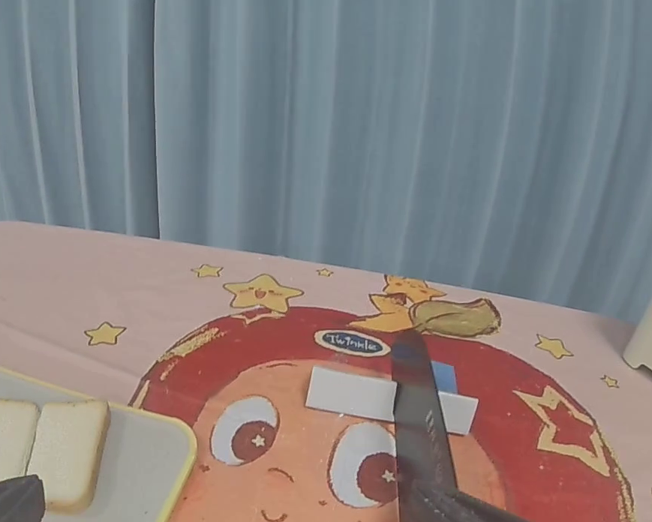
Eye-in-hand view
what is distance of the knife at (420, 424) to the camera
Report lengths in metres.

0.205 m or so.

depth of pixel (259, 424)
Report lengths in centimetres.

About 24.1 cm.

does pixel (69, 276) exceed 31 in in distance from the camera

No.

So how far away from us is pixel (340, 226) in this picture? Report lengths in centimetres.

It's about 99.7 cm away.

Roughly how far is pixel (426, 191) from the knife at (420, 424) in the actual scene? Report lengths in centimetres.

Looks like 78.7 cm.

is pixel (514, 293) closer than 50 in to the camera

Yes.

